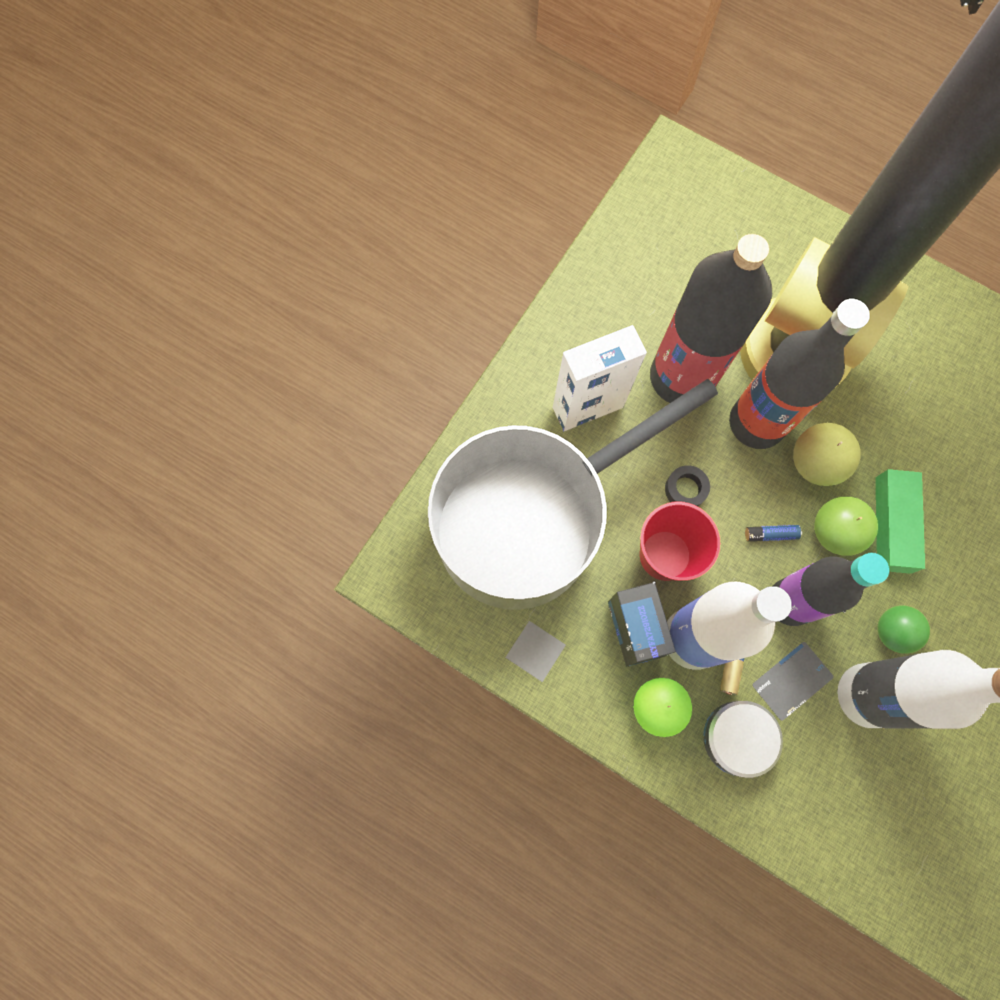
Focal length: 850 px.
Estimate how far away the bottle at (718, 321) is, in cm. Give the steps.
True size ≈ 8.2 cm
Opposite edges: (679, 301), (748, 336)
Size in the image = sqrt((748 - 679)^2 + (336 - 301)^2) = 77 px
Distance from the camera = focal length * true size / size in the image = 850 * 8.2 / 77 = 90.5 cm
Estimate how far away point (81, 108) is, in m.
1.959
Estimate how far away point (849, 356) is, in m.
0.981
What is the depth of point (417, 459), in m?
1.752
